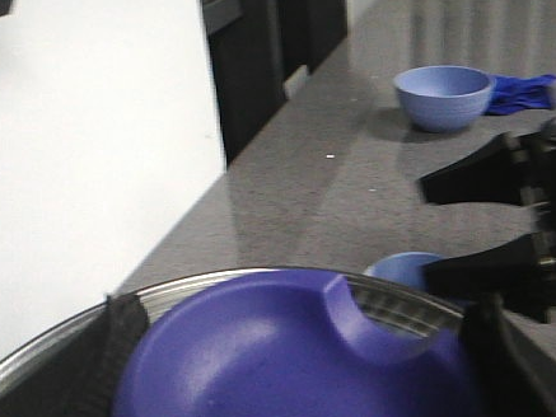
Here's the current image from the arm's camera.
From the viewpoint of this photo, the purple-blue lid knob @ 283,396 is 3.7 in away.
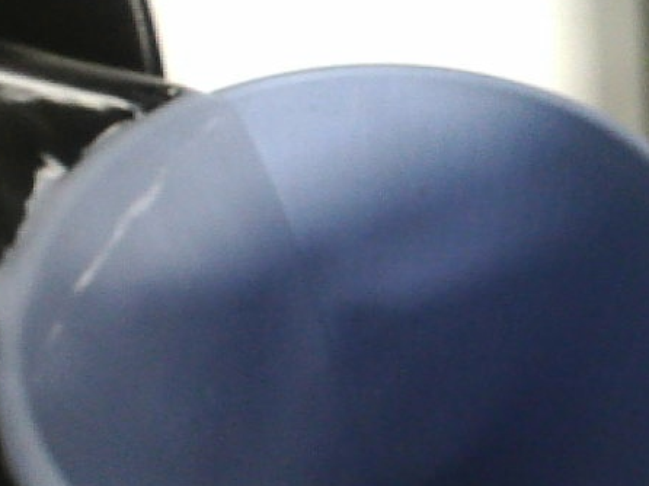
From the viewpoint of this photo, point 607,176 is 3.8 in away.
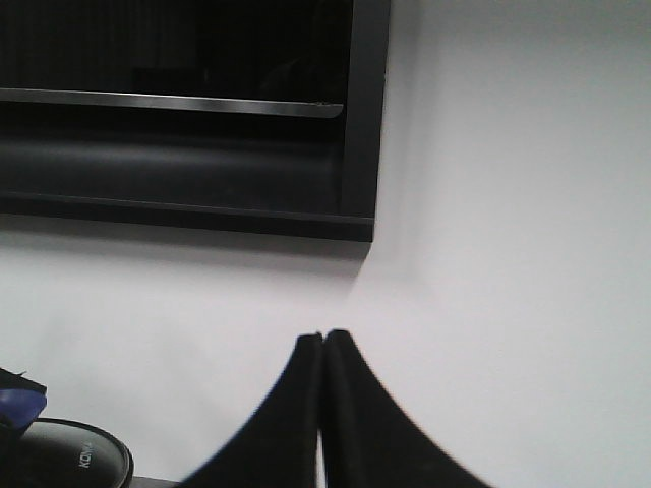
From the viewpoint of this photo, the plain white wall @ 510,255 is 21.6 in away.
